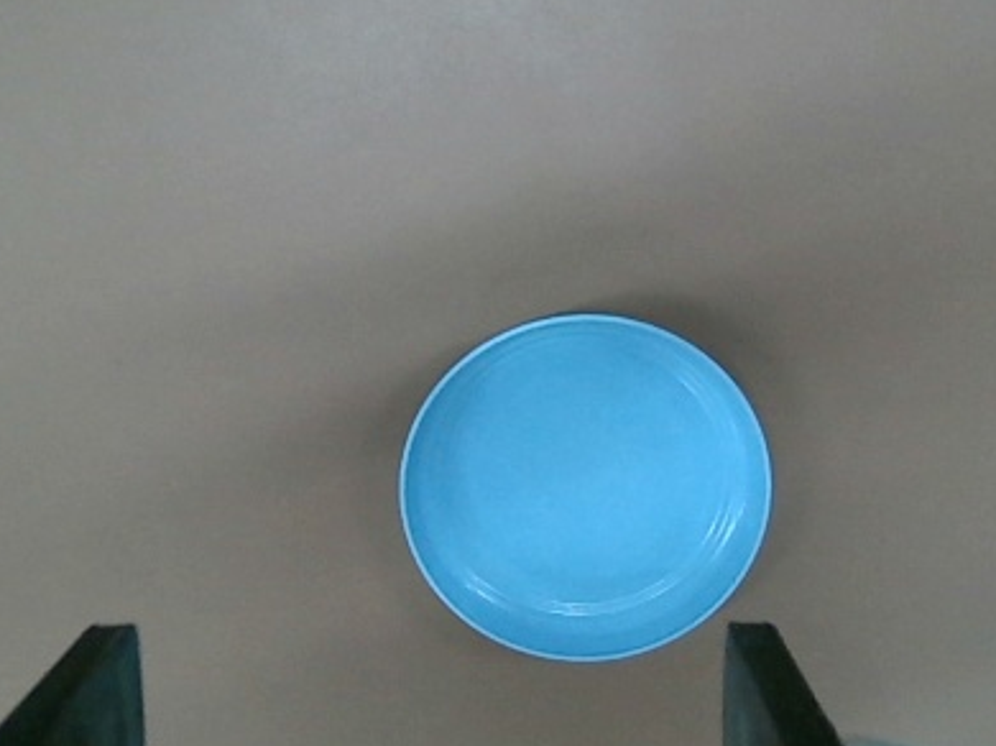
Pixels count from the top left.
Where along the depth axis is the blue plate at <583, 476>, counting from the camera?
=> around 54.2 centimeters
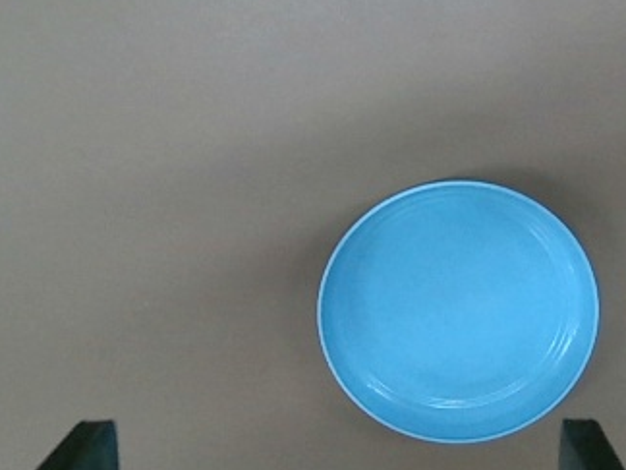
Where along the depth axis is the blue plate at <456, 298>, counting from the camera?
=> around 54.1 centimeters
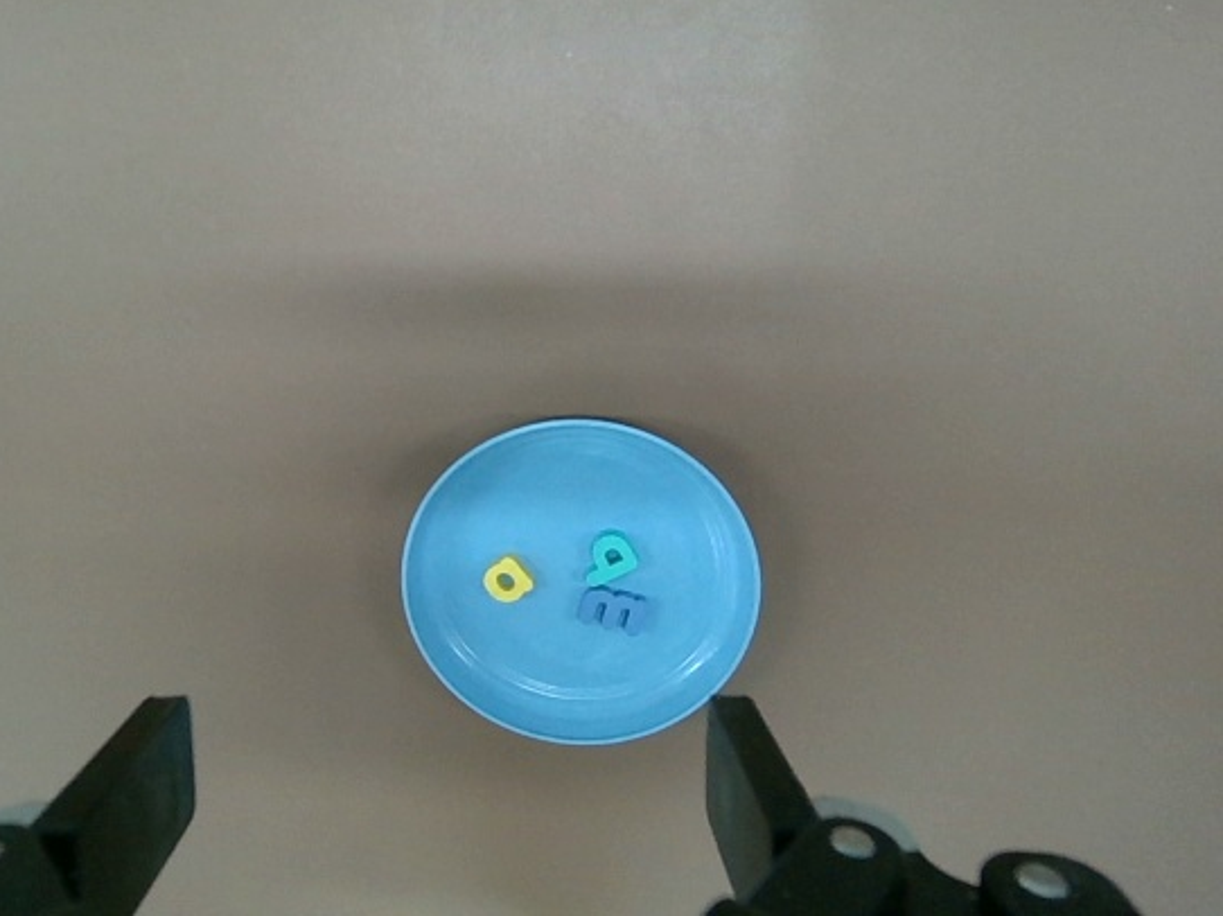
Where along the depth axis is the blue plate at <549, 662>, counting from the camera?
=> around 51.1 centimeters
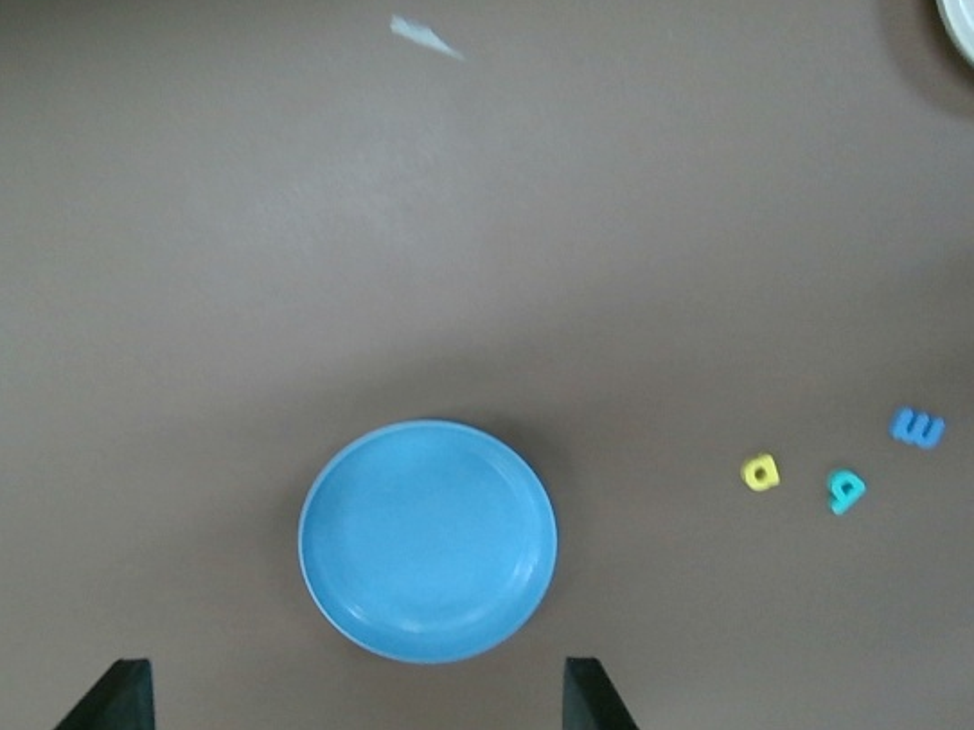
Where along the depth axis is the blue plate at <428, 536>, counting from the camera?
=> around 54.8 centimeters
